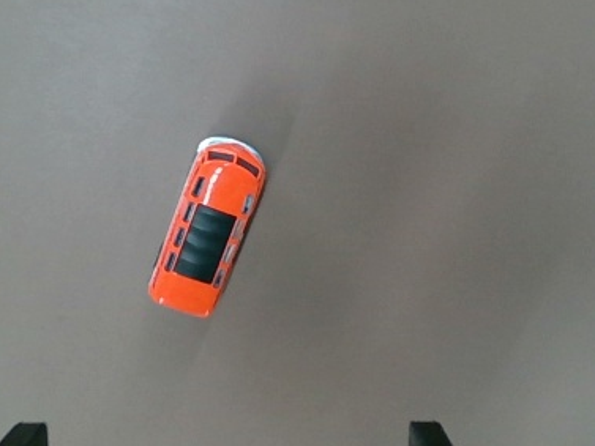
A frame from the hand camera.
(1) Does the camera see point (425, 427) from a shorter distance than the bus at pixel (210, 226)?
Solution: yes
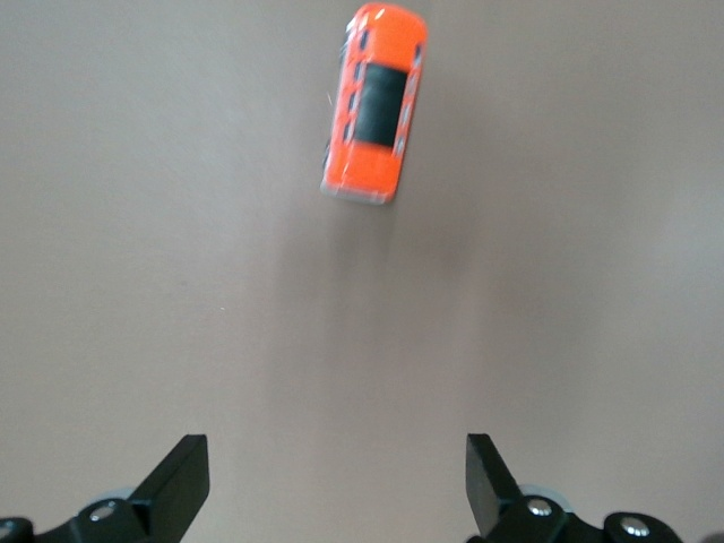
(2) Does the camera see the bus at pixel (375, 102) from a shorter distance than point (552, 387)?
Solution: yes
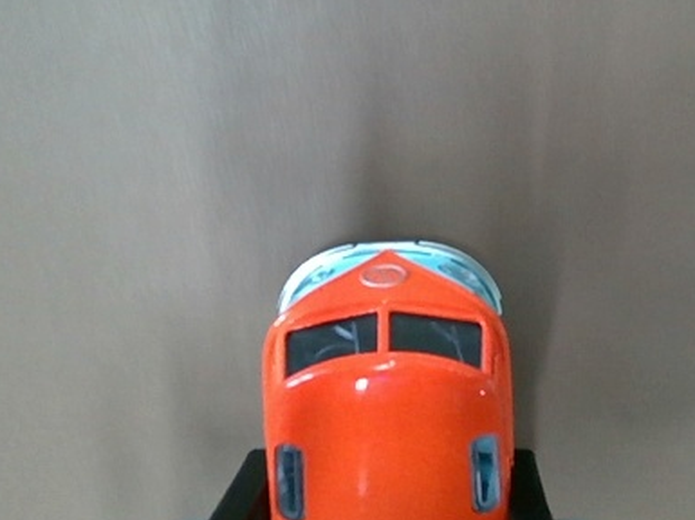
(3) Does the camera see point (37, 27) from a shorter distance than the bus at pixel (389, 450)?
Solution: no
